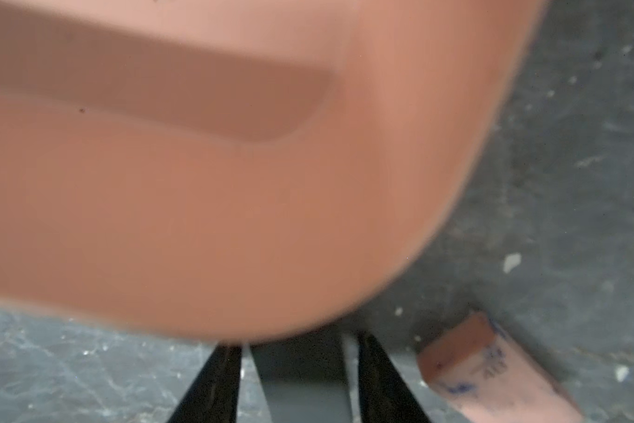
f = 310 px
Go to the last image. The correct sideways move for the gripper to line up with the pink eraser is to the right.
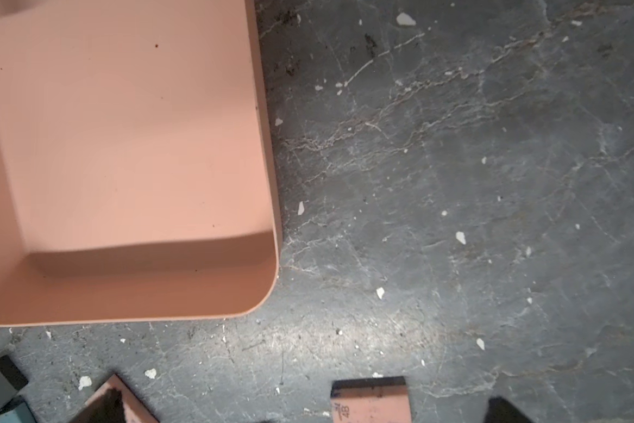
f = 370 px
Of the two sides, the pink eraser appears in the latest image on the left.
